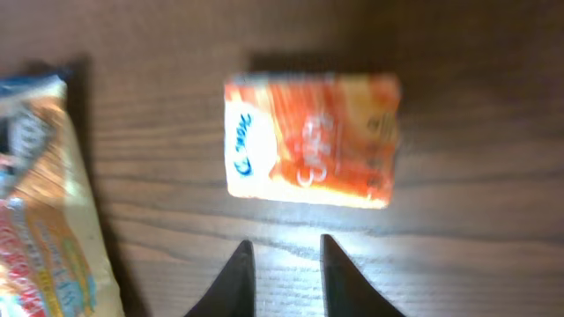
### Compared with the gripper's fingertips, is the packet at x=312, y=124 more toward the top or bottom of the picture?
Top.

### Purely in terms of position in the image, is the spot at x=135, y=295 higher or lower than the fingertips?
Lower.

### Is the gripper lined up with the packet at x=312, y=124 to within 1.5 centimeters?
No.

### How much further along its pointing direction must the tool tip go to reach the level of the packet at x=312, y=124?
38 millimeters.

